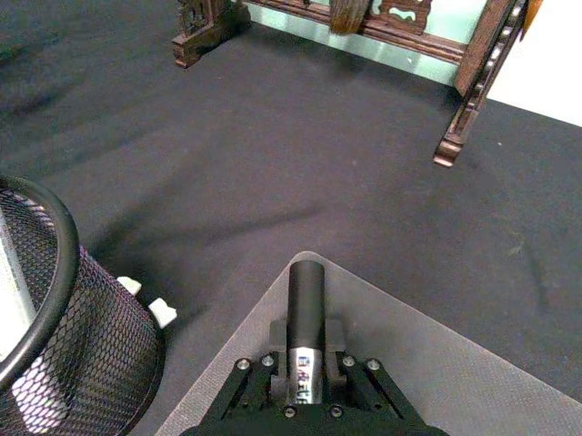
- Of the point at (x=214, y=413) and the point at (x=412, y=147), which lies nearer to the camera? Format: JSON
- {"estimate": "point at (x=214, y=413)"}
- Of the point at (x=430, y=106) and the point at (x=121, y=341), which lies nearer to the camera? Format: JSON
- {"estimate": "point at (x=121, y=341)"}
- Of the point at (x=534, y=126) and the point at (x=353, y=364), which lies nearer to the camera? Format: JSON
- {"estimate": "point at (x=353, y=364)"}
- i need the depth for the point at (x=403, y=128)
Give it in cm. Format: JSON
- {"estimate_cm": 28.0}
